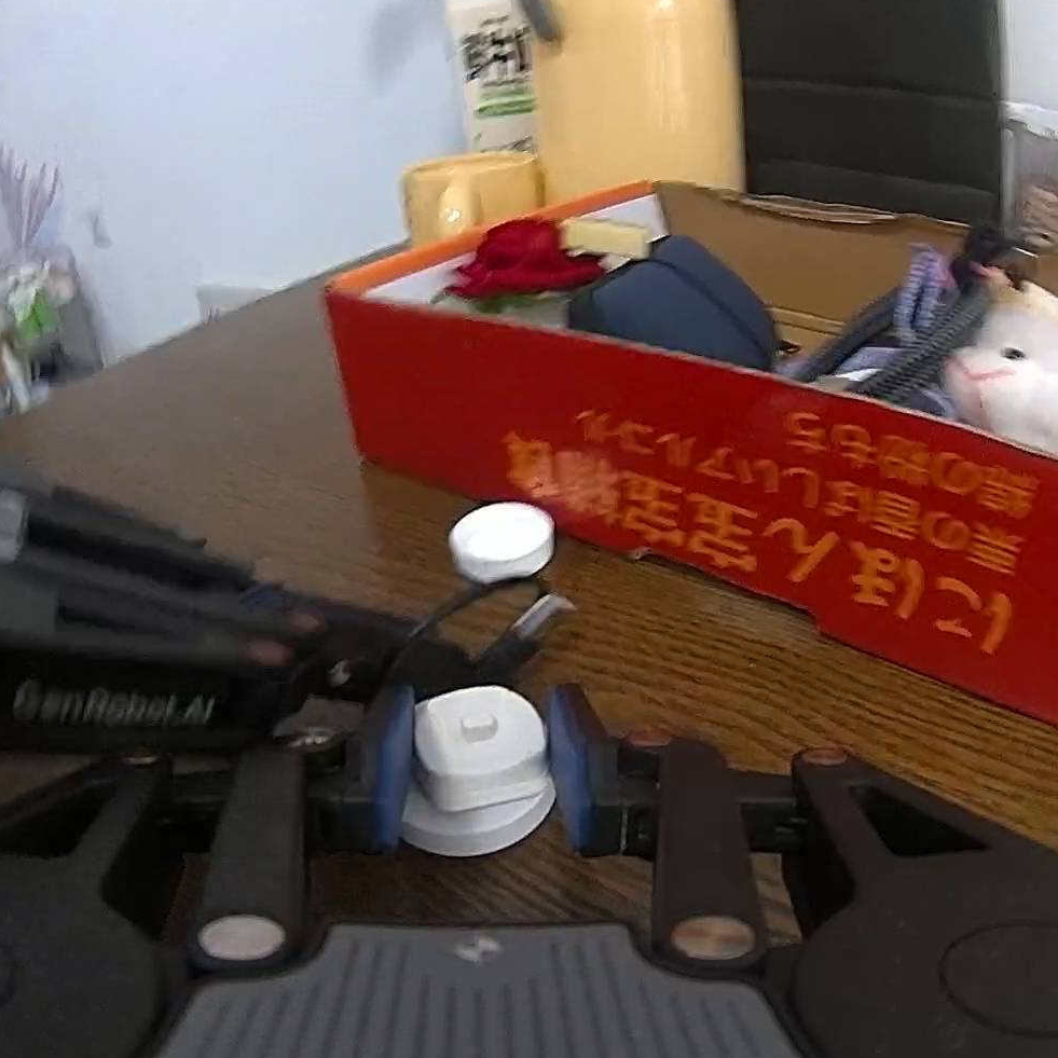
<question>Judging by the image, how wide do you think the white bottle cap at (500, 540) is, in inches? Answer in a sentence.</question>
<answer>To grasp the white bottle cap at (500, 540), the gripper must open about 1.2 in.</answer>
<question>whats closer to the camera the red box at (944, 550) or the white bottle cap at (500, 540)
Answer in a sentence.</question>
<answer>Comparing the red box at (944, 550) with the white bottle cap at (500, 540), the nearer to the camera is the red box.</answer>
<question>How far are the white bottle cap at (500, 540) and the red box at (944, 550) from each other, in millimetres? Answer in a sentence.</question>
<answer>The direct distance between the white bottle cap at (500, 540) and the red box at (944, 550) works out to 128 mm.</answer>
